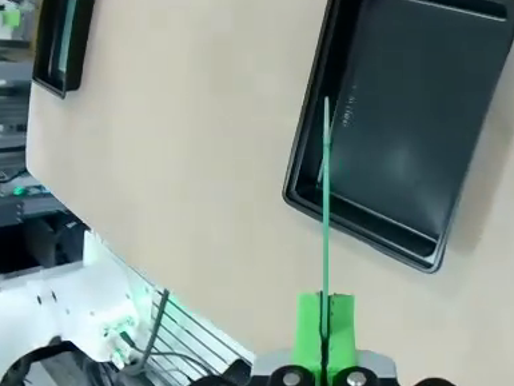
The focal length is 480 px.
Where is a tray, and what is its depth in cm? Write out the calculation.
Position in the image: (414, 46)
Edge pixels: (307, 87), (478, 134)
Size in the image = √((478 - 307)² + (134 - 87)²) = 177 px
True size ≈ 13.0 cm
Distance from the camera = focal length × true size / size in the image = 480 × 13.0 / 177 = 35.3 cm
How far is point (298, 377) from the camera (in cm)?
10.2
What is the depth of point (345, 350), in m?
0.117
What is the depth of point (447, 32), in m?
0.318
